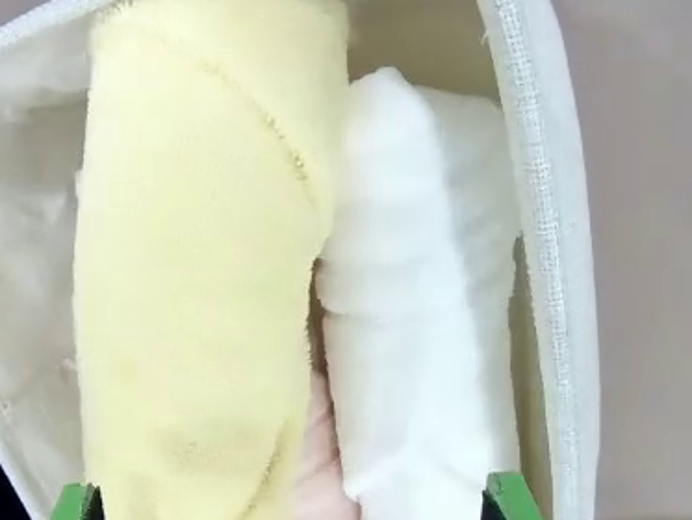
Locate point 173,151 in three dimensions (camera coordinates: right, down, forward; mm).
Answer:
(-43, -28, 166)

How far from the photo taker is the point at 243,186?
0.173 m

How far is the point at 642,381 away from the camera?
289 mm

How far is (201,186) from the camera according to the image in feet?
0.565

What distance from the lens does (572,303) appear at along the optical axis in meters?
0.163

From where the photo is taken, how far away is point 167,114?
16.2 centimetres

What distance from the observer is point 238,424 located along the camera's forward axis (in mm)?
192

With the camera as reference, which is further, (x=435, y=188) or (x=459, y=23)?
(x=459, y=23)

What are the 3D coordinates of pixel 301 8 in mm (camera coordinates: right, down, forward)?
(-11, -65, 166)

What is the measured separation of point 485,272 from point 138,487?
130 mm

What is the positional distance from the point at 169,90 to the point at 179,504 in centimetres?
12.1

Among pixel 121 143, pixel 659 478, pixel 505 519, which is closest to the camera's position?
pixel 505 519

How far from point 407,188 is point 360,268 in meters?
0.033

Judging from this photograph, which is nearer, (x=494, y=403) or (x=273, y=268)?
(x=273, y=268)

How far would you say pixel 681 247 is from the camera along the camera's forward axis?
264mm

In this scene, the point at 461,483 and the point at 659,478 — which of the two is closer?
the point at 461,483

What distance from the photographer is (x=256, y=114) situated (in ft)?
0.547

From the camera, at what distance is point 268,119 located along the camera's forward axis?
168mm

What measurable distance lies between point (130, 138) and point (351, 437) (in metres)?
0.146

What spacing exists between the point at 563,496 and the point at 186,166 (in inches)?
5.42

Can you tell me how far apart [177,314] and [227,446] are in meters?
0.044

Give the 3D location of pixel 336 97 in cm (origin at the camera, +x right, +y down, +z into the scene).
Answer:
(-0.2, -4.5, 18.5)

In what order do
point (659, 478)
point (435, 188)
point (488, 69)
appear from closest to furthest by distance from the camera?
point (435, 188), point (488, 69), point (659, 478)
